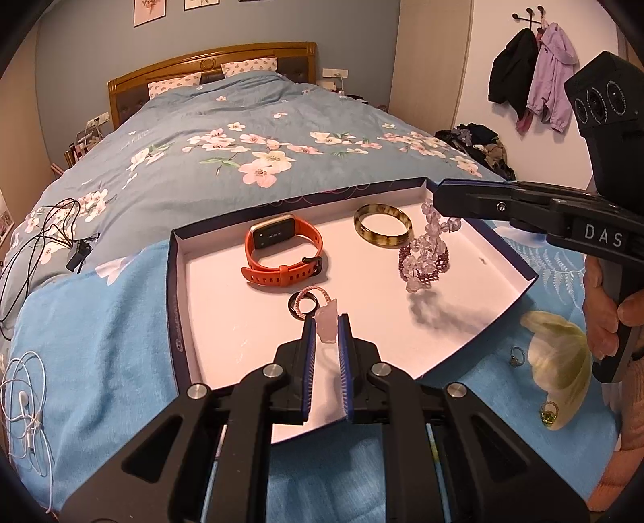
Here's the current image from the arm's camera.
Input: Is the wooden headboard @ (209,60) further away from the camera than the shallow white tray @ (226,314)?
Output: Yes
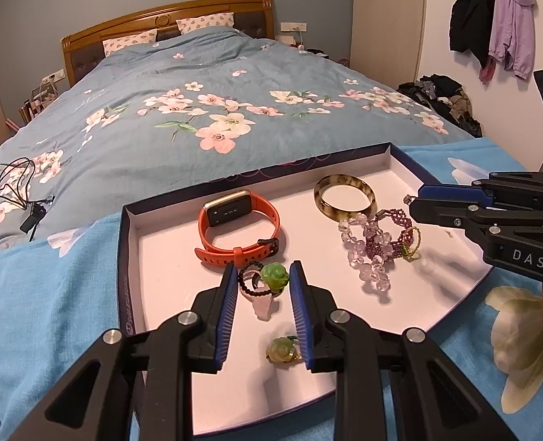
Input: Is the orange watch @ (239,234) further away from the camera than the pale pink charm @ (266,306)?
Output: Yes
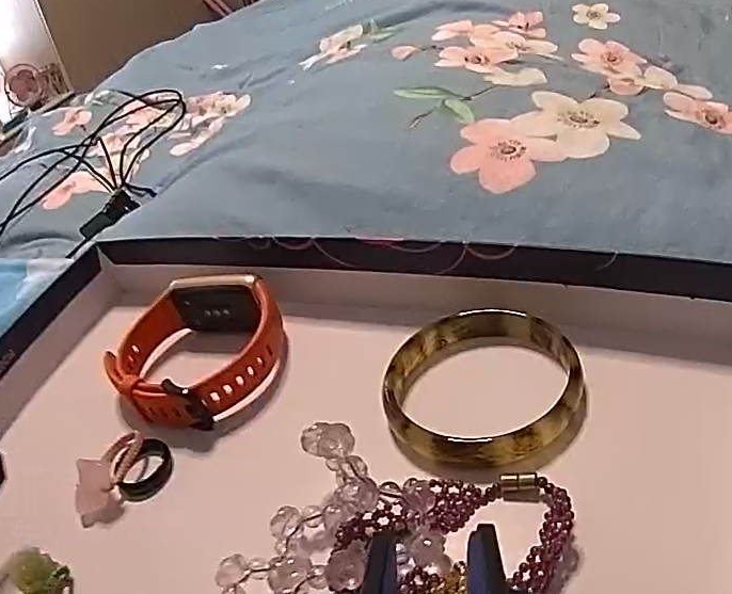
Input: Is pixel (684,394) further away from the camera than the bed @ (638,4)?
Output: No
